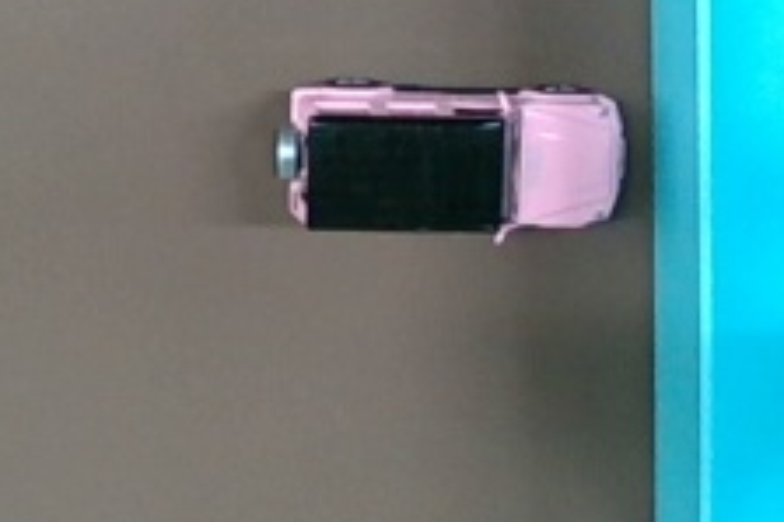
The true width of the pink jeep toy near 372,155 is 5 centimeters.
The actual length of the pink jeep toy near 372,155 is close to 13 centimeters.
